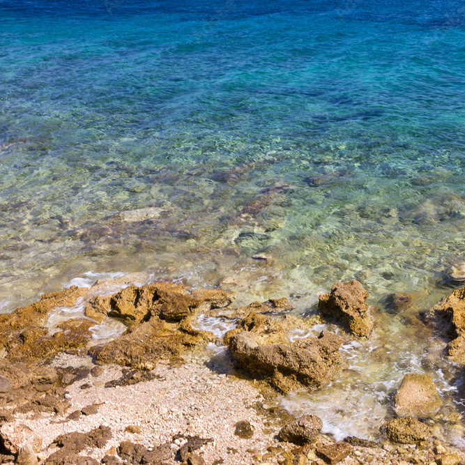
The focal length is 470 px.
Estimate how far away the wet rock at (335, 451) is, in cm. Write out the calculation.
Edge pixels: (316, 451), (351, 447)
Physical span ≈ 28.2 cm
Apparent span = √((351 − 316)² + (451 − 447)²) = 35 px
Depth = focal length × physical span / apparent span = 470 × 28.2 / 35 = 378.7 cm
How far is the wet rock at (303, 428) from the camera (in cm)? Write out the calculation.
Edge pixels: (280, 440), (319, 417)
Physical span ≈ 36.8 cm
Apparent span = √((319 − 280)² + (440 − 417)²) = 45 px
Depth = focal length × physical span / apparent span = 470 × 36.8 / 45 = 384.4 cm
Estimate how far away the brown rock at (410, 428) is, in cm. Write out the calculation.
Edge pixels: (386, 430), (429, 430)
Physical span ≈ 36.1 cm
Apparent span = 429 − 386 = 43 px
Depth = focal length × physical span / apparent span = 470 × 36.1 / 43 = 394.6 cm
